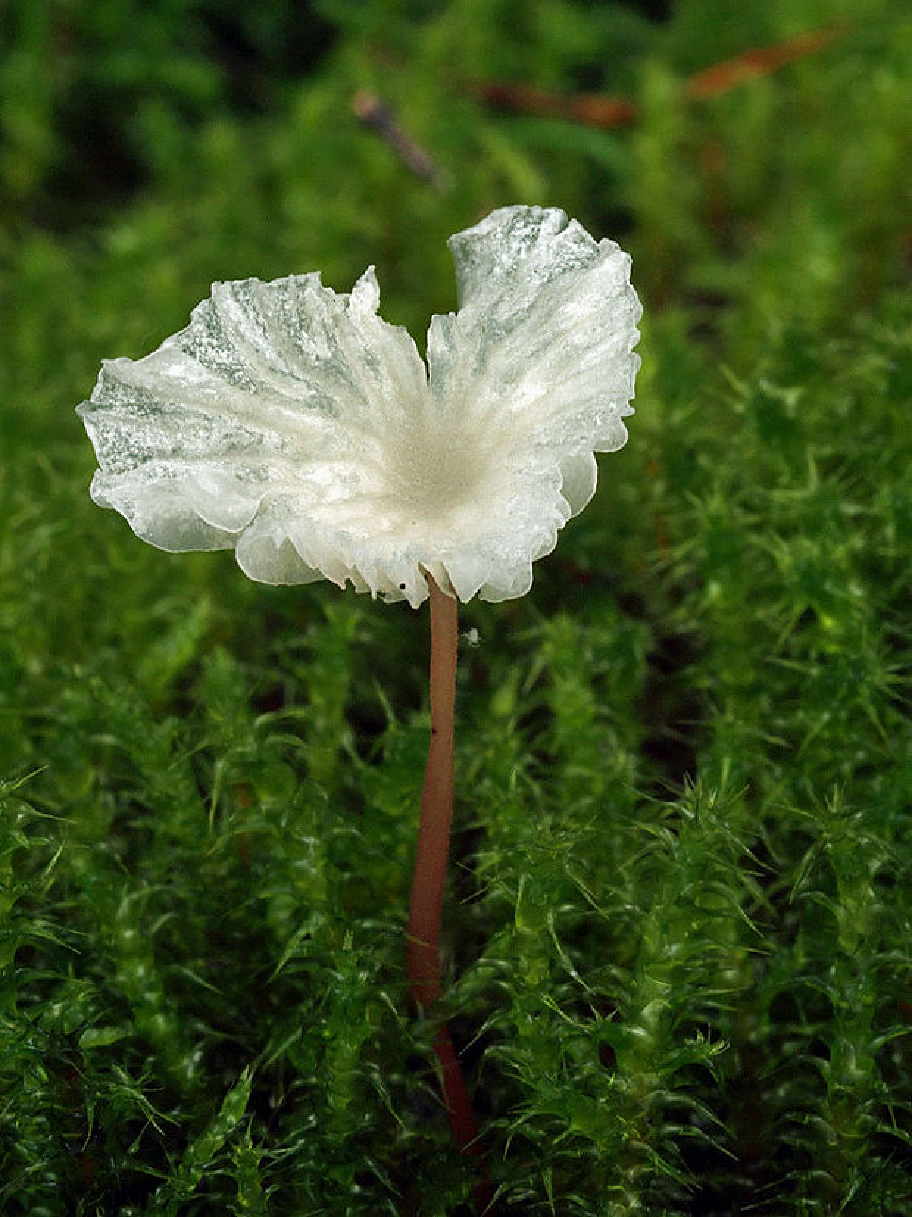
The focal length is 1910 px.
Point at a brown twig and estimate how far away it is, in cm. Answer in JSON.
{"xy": [397, 137], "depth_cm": 16.2}
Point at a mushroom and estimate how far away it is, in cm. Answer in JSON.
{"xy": [389, 456], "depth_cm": 9.4}
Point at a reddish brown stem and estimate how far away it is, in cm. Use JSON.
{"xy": [439, 867], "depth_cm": 9.4}
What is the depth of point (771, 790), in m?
0.11
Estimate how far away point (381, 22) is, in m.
0.20
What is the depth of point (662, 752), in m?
0.12
